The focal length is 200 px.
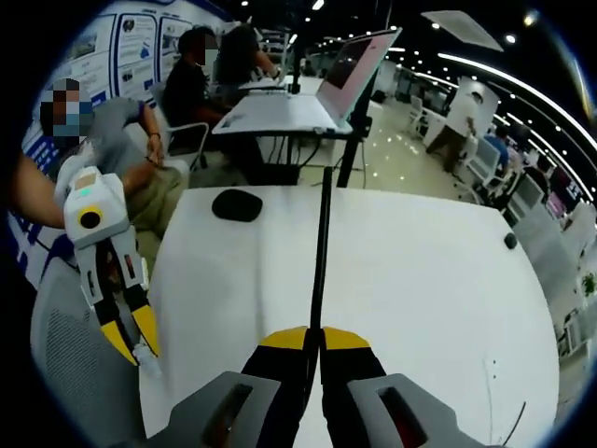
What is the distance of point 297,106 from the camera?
0.421 m

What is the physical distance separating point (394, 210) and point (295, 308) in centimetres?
32.2

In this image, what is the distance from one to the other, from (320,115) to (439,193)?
240.7 cm

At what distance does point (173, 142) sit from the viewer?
3.348ft

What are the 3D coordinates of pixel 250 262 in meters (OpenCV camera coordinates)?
(-0.087, 0.048, 0.293)

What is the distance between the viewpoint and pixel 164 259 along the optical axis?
0.877 ft

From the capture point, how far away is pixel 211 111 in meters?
0.977

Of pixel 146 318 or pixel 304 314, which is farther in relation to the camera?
pixel 304 314

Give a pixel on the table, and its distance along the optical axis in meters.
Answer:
(280,114), 0.374 meters

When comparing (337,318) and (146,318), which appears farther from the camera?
(337,318)

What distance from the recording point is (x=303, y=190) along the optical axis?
42.8 cm

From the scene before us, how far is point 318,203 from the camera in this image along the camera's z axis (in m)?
0.407

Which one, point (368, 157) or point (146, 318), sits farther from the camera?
point (368, 157)

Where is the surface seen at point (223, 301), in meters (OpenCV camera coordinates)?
(-0.116, 0.096, 0.246)

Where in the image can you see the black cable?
(322, 243)

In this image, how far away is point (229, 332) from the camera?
0.716 ft

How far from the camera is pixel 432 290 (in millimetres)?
296

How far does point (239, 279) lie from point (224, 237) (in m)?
0.086

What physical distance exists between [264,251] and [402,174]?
2.423 m
